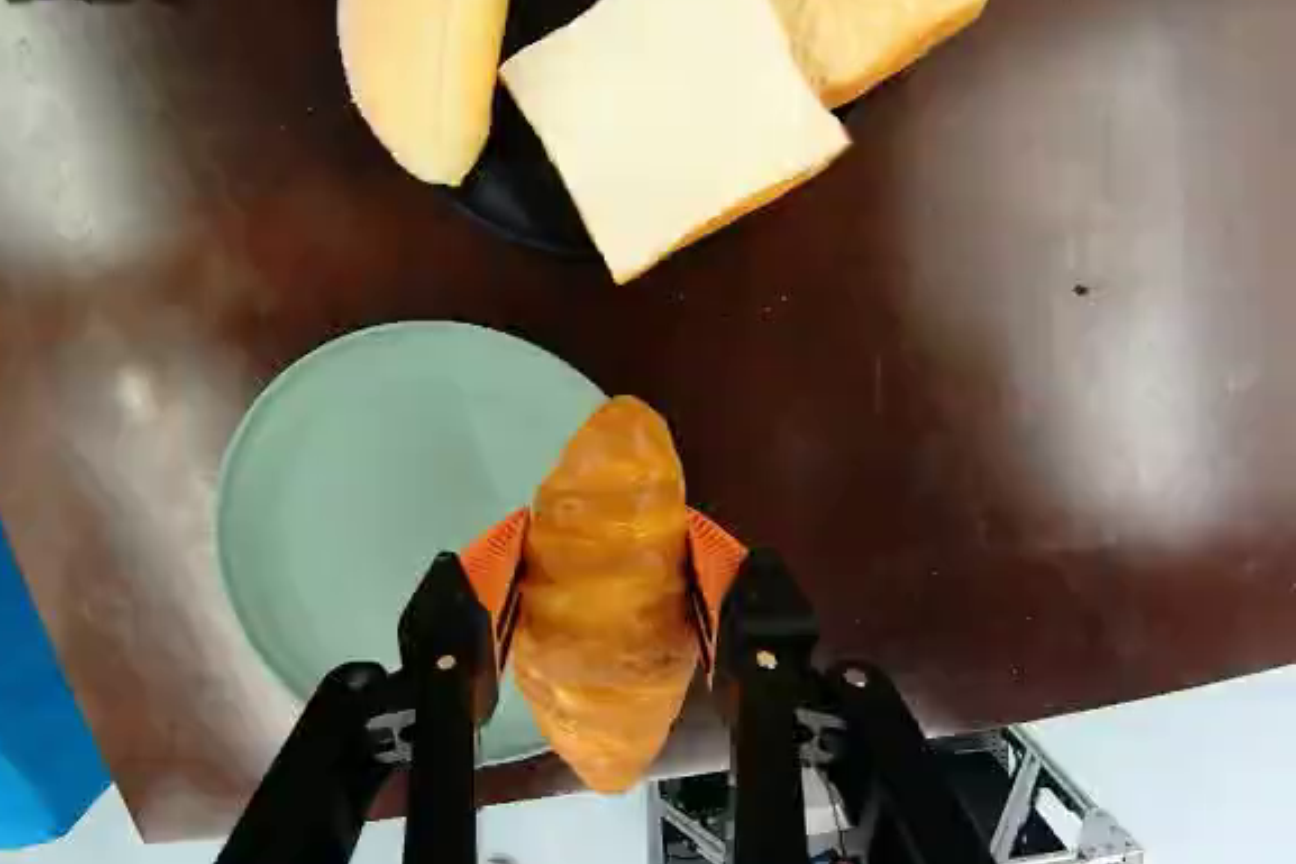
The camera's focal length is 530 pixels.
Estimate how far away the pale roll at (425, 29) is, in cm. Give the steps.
True size ≈ 6.5 cm
Opposite edges: (337, 15), (502, 41)
Apparent size = √((502 − 337)² + (41 − 15)²) = 167 px
Distance from the camera = focal length × true size / apparent size = 530 × 6.5 / 167 = 20.6 cm
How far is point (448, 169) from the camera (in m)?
0.236
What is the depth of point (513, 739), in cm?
31.4
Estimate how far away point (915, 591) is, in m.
0.298
